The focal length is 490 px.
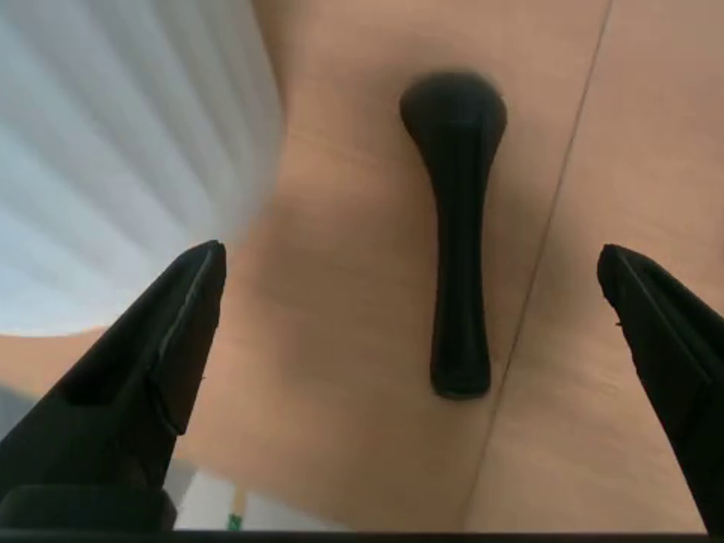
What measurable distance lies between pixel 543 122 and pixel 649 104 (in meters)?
0.06

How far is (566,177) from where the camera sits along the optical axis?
223 mm

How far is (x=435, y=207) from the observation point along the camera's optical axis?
0.701 feet

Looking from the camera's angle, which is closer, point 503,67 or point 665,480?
point 665,480

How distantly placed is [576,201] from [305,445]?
0.15 m

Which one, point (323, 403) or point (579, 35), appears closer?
point (323, 403)

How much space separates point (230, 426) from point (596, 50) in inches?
9.86

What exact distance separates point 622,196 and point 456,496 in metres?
0.15

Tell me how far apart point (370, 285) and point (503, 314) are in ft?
0.18

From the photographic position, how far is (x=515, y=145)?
0.23 m

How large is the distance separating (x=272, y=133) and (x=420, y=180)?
0.07 m

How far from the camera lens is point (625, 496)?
175 mm

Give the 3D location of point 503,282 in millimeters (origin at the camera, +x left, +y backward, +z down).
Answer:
(-58, -203, 5)

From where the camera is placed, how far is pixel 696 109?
0.24 meters

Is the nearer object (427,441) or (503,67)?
(427,441)

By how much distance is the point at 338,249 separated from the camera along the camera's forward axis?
8.13 inches

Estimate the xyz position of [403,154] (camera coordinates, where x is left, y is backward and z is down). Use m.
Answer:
(-0.019, -0.224, -0.053)

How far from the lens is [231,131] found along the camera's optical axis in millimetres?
182

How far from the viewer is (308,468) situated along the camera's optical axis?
17.7 centimetres

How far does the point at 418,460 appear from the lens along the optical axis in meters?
0.18

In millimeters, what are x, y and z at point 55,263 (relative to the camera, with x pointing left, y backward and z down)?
(95, -157, -3)
